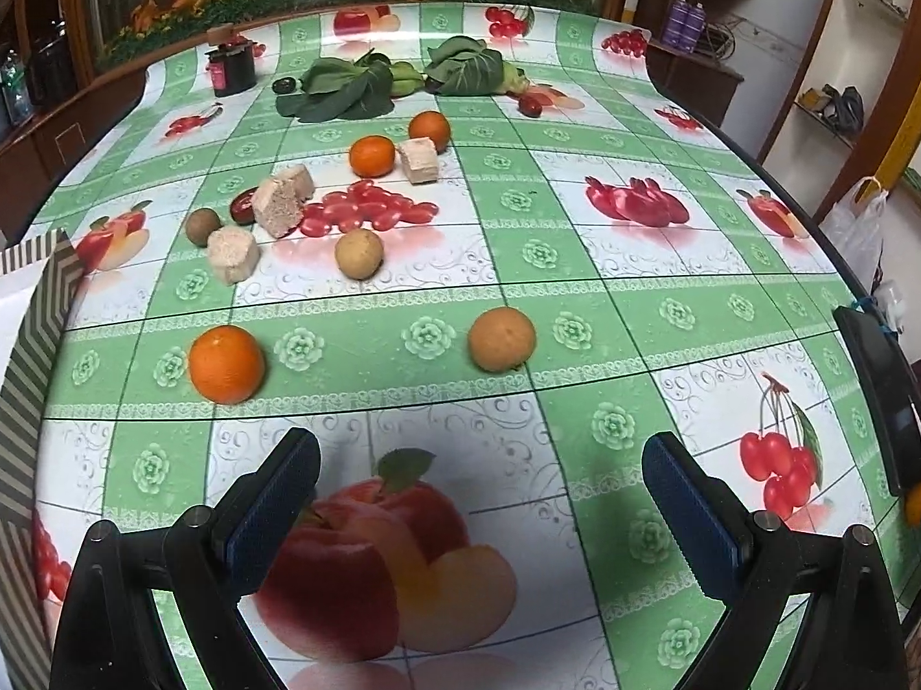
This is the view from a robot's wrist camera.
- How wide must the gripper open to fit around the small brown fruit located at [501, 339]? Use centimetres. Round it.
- ~3 centimeters
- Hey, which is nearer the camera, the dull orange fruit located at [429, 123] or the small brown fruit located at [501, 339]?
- the small brown fruit
